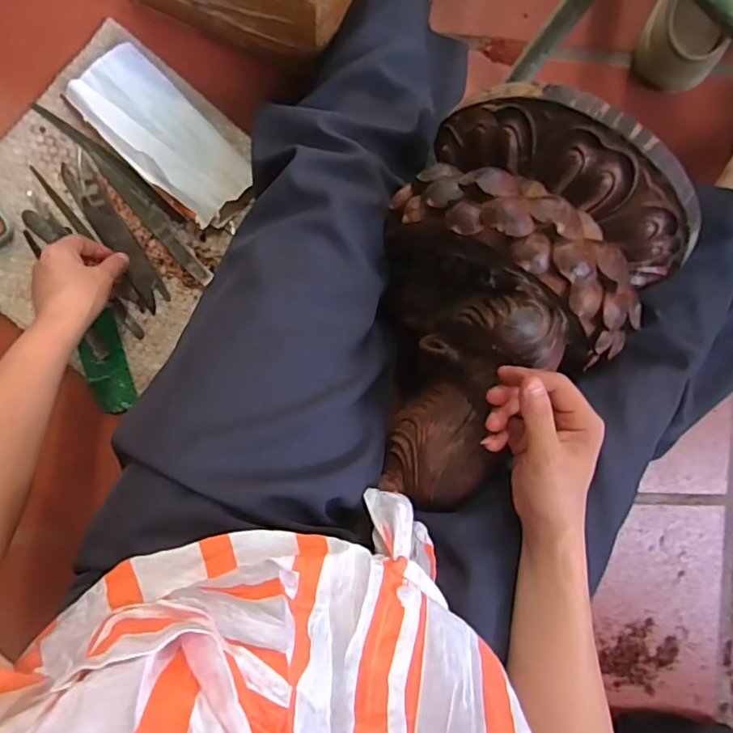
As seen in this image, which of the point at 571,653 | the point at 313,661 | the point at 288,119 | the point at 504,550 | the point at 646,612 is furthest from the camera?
the point at 646,612

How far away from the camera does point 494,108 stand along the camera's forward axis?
415 millimetres

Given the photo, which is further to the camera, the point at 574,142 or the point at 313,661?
the point at 574,142

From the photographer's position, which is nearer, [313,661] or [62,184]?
[313,661]

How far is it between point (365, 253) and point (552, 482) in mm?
225

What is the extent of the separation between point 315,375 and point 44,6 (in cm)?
51.9

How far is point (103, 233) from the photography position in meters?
0.577

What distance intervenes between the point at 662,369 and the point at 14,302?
636mm

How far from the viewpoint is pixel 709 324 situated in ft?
1.831

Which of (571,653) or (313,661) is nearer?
(313,661)

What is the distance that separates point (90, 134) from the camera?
56.7cm

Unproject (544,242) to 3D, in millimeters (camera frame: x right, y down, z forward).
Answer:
(121, -85, 377)

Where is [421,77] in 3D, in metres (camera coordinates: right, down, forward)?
(0.055, -0.284, 0.544)

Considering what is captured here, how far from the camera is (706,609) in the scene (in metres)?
0.656

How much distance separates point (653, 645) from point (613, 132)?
0.588 meters

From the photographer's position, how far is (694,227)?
411 millimetres

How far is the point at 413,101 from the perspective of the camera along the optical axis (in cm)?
52.2

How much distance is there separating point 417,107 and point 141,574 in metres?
0.443

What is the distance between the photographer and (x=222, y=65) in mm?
602

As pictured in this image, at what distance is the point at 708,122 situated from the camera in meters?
0.642

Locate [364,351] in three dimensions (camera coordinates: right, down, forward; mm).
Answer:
(-2, -13, 466)

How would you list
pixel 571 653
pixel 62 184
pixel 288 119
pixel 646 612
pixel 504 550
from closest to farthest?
pixel 571 653 → pixel 504 550 → pixel 288 119 → pixel 62 184 → pixel 646 612

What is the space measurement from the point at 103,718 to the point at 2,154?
0.579 m
